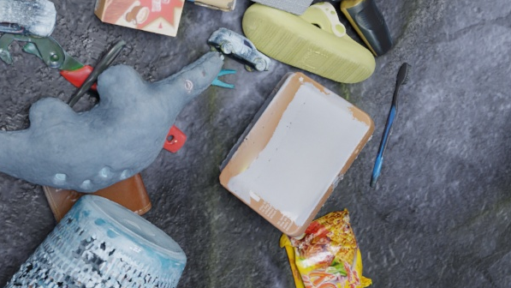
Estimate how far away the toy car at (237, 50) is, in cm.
103.4
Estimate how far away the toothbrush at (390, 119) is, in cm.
113.2
